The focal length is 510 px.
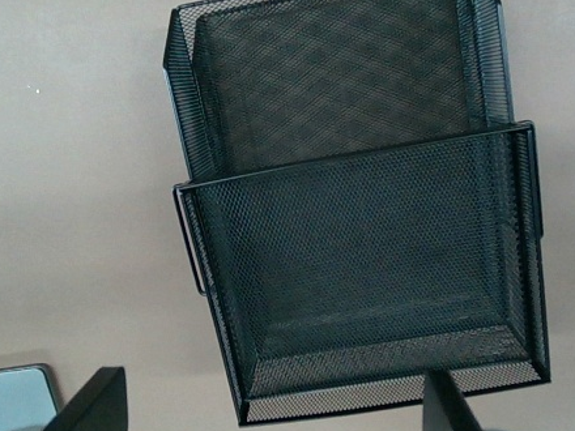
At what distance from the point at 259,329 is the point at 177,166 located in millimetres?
185

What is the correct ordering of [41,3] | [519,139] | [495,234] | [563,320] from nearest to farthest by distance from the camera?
[519,139]
[495,234]
[41,3]
[563,320]

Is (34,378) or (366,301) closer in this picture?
(366,301)

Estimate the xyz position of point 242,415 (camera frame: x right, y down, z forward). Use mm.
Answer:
(-35, 159, 408)

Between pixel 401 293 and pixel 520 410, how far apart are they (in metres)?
0.199

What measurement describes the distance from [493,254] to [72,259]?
1.410 ft

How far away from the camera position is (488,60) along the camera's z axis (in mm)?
384

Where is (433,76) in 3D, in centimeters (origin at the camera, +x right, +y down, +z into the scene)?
(13.9, -13.3, 47.0)

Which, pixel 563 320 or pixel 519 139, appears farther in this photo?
pixel 563 320

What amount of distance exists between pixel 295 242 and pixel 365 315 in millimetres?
108

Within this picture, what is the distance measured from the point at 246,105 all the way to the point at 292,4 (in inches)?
4.07

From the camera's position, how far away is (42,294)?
0.564 meters

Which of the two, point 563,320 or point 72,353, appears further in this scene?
point 72,353

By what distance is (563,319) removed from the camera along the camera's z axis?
0.522m

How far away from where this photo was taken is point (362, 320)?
0.532 m

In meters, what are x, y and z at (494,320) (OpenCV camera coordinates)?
(0.196, 0.099, 0.471)

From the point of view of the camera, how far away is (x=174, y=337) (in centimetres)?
56.5

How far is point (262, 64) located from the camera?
18.93 inches

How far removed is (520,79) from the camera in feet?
1.527

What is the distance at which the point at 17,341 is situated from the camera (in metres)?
0.582

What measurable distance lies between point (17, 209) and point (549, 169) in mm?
545

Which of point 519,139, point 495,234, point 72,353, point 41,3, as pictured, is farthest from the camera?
point 72,353

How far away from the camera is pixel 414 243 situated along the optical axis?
0.506m
